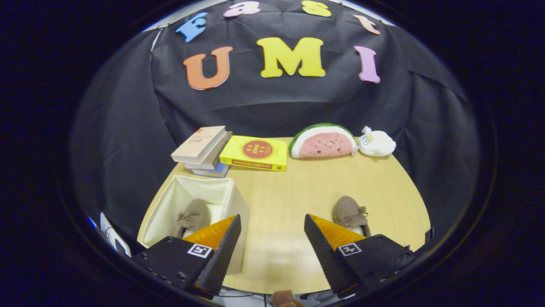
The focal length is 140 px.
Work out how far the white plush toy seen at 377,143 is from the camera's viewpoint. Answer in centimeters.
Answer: 49cm
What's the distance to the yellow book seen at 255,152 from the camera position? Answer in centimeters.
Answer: 54cm
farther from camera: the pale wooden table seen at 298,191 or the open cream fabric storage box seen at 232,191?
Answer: The pale wooden table
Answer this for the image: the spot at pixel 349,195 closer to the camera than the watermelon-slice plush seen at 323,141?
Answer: Yes
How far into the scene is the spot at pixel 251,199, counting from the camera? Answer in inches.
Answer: 16in
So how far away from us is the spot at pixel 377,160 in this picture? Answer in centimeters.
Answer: 52cm
